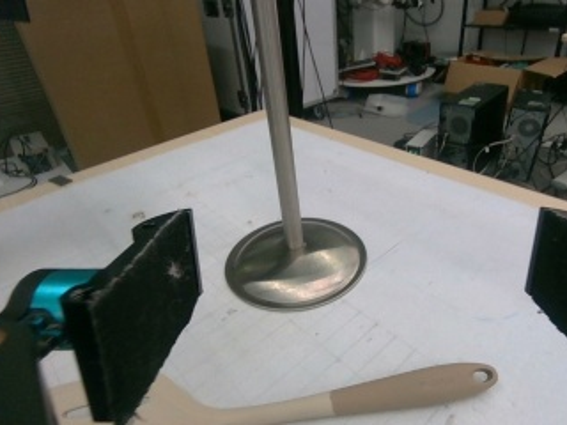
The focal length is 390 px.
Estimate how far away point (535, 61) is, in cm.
248.6
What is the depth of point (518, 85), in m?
2.375
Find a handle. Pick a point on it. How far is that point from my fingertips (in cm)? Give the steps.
Where the fingertips would meet: pixel (352, 234), depth: about 11.2 cm
Handle: pixel (440, 385), depth: about 26.5 cm
Forward = object depth - fingertip depth = 26.5 - 11.2 = 15.3 cm
Right of the fingertips: about 7.3 cm
Down from the fingertips: about 11.3 cm
Distance = sqrt(forward^2 + right^2 + down^2) = sqrt(15.3^2 + 7.3^2 + 11.3^2) = 20.4 cm
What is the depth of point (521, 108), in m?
1.622
